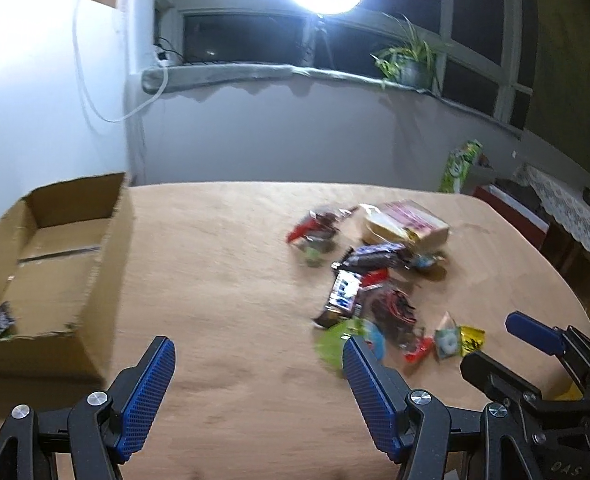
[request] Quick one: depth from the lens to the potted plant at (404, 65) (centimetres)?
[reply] The potted plant at (404, 65) sits about 74.5 cm away.
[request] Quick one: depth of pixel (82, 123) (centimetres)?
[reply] Pixel (82, 123) sits about 41.8 cm away.
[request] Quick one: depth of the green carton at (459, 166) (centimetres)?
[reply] The green carton at (459, 166) sits about 94.9 cm away.
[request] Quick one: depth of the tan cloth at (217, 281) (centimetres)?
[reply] The tan cloth at (217, 281) sits about 26.1 cm away.
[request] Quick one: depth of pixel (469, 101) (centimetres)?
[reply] Pixel (469, 101) sits about 163.5 cm away.
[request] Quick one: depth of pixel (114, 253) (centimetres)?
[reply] Pixel (114, 253) sits about 21.7 cm away.
